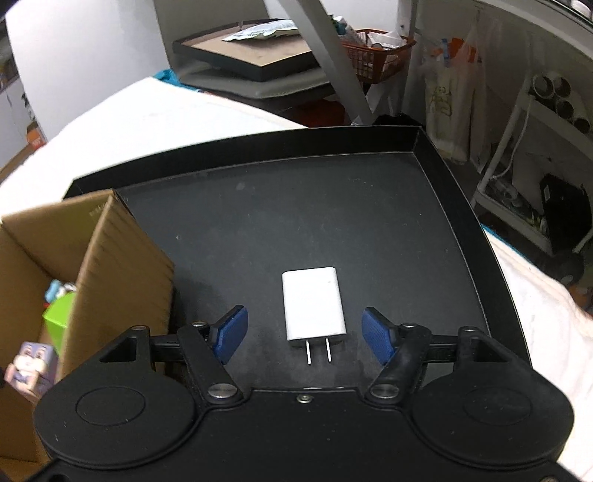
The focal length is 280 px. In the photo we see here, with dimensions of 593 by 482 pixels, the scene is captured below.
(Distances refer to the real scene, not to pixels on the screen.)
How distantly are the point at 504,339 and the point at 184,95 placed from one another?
53.2 cm

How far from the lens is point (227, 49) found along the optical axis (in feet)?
1.72

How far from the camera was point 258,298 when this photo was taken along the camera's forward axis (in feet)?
0.60

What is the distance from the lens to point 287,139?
9.69 inches

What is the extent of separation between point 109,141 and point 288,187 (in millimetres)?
332

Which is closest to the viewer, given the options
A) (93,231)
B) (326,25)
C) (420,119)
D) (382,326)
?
(382,326)

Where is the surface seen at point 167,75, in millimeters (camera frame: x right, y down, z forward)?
(-330, -404, 510)

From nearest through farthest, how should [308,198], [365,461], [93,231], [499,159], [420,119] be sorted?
[365,461] → [93,231] → [308,198] → [499,159] → [420,119]

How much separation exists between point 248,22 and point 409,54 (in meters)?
0.50

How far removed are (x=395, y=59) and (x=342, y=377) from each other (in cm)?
53.2

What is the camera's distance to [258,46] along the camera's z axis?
0.55m

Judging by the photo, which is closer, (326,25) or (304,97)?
(326,25)

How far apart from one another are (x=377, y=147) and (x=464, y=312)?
177 millimetres

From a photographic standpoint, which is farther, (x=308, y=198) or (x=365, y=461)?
(x=308, y=198)

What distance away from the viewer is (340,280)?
0.19 m

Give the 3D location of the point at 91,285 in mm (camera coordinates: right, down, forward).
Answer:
(-92, 18, 92)

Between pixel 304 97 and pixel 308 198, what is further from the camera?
pixel 304 97

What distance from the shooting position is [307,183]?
24.2cm

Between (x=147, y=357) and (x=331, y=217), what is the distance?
176 mm

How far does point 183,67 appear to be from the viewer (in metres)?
0.58

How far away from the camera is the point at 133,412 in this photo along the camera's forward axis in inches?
1.65

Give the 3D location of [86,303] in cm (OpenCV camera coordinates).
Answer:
(-9.2, 2.5, 8.7)

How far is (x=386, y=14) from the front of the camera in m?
0.47
